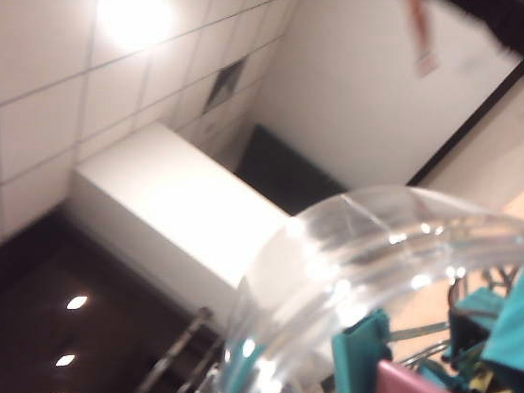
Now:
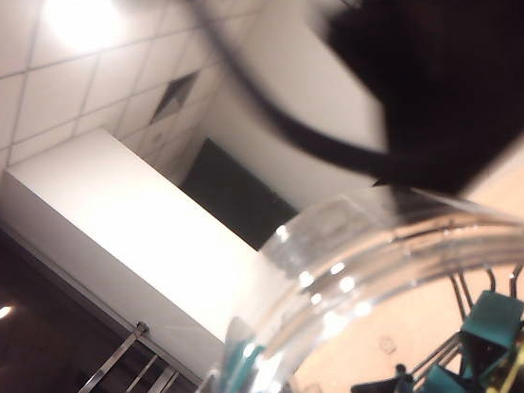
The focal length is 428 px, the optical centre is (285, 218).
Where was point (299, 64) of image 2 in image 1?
[347, 41]
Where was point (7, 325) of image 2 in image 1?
[82, 313]
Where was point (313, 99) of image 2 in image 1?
[364, 76]
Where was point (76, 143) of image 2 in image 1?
[135, 137]
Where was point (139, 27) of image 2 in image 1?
[188, 17]
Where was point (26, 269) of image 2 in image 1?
[97, 260]
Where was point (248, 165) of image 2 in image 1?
[299, 149]
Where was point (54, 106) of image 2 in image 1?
[113, 103]
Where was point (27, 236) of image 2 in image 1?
[97, 229]
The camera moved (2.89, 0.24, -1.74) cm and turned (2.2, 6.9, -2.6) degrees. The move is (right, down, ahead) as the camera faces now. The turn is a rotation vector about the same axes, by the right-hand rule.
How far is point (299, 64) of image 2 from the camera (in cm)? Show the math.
Same point in image 1: (347, 41)
Lens distortion: small
Corrected for the turn = (347, 41) rotated by (-2.2, -6.9, 2.6) degrees = (302, 64)
Parallax in x = 302 - 299 = 3 px, too small to triangulate
Estimated depth ≈ 387.3 cm
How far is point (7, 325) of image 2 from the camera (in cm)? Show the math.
Same point in image 1: (82, 313)
Lens distortion: small
Corrected for the turn = (82, 313) rotated by (-2.2, -6.9, 2.6) degrees = (7, 326)
Parallax in y = 326 - 325 = 1 px, too small to triangulate
Estimated depth ≈ 273.5 cm
